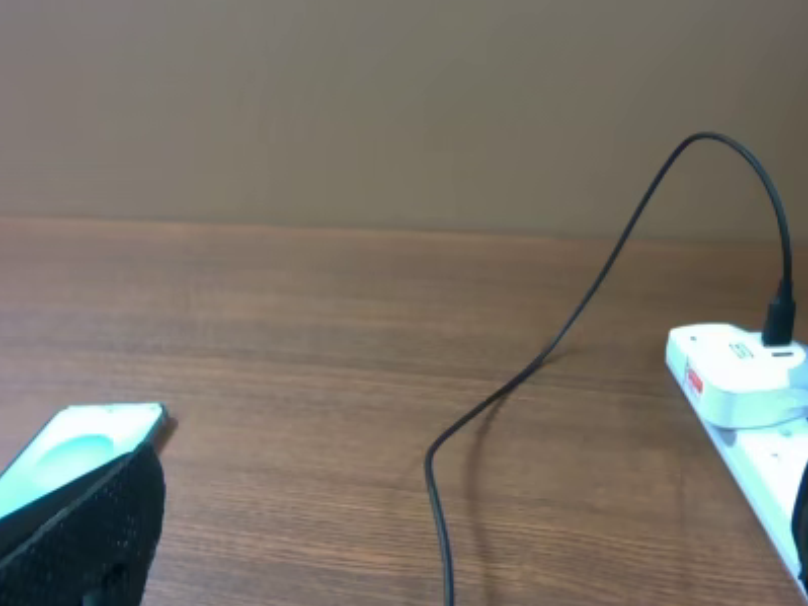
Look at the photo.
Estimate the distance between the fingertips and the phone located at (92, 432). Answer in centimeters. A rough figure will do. 35 centimeters
